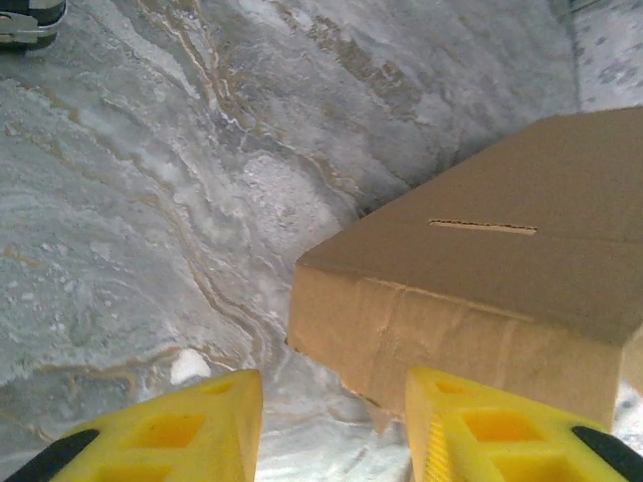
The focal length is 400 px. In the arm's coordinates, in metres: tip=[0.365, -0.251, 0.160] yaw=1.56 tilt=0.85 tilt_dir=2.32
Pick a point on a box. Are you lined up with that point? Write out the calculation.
Box: at (482, 291)
Spot straight below the gripper: (157, 331)
Offset right in the image ≈ 0.075 m
Offset up in the image ≈ 0.021 m
Image right, in the arm's axes = (cos(yaw), sin(yaw)) = (cos(1.56), sin(1.56)) = (0.011, 1.000)
Image up, in the arm's axes = (-sin(yaw), cos(yaw)) = (-1.000, 0.011)
Move = offset right × image right + offset up × image up = 0.075 × (0.011, 1.000) + 0.021 × (-1.000, 0.011) = (-0.020, 0.075) m
Goal = tip + move = (0.365, -0.251) + (-0.020, 0.075) = (0.345, -0.176) m
Distance to move = √((-0.020)² + 0.075²) = 0.078 m
Lined up (within 0.02 m)? 0.078 ≥ 0.02, so no
